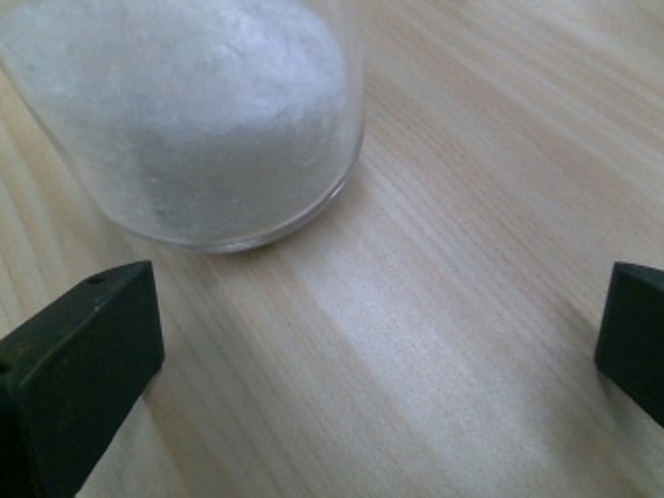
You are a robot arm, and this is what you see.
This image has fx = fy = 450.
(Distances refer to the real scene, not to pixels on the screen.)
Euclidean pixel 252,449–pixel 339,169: 86 millimeters
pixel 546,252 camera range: 155 millimeters
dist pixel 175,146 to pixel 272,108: 25 millimeters
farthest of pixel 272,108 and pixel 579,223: pixel 579,223
